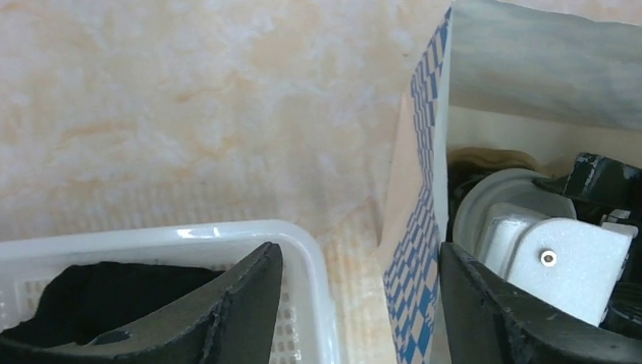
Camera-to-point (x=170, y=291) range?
39.0 cm
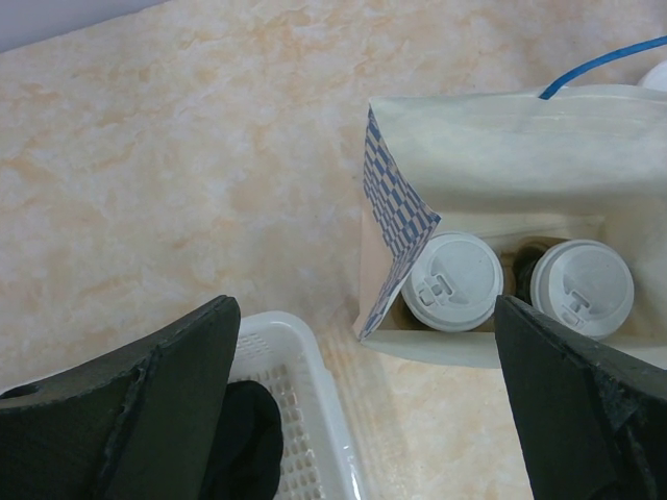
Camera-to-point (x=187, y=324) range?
11.8 cm
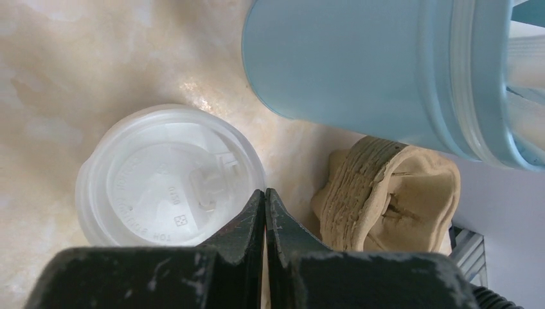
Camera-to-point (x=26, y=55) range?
14.0 cm
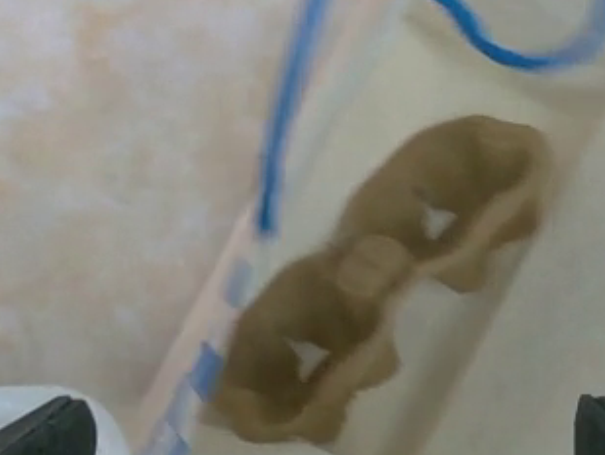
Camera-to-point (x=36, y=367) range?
46.7 cm
